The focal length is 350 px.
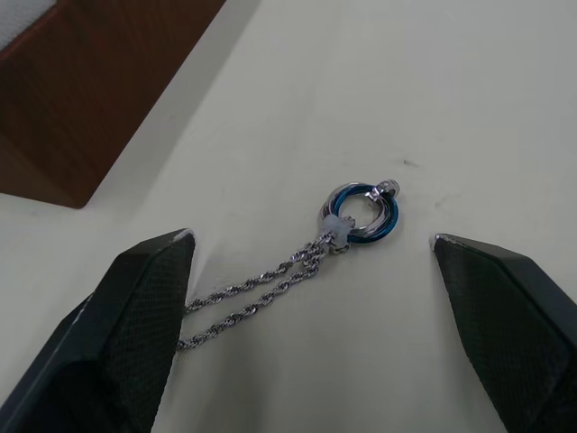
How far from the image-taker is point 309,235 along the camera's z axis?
0.111 m

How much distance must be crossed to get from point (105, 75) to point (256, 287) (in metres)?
0.093

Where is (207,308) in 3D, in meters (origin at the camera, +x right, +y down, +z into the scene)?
(-0.023, 0.026, 0.101)

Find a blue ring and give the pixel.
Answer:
(360, 215)

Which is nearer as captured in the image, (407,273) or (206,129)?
(407,273)

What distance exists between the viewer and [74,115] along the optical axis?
0.378ft

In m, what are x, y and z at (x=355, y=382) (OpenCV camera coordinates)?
(0.017, 0.041, 0.088)

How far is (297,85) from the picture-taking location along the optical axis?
15.3cm

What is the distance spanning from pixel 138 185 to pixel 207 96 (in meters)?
0.052

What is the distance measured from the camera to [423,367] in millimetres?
88

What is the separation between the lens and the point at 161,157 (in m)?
0.137

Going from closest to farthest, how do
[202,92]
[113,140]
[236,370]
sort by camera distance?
[236,370] < [113,140] < [202,92]

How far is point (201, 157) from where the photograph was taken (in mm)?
135

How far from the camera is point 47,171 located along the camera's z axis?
110 mm

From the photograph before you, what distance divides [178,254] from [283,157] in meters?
0.057

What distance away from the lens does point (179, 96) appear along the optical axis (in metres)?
0.156

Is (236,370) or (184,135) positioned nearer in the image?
(236,370)

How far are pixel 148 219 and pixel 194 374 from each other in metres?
0.055
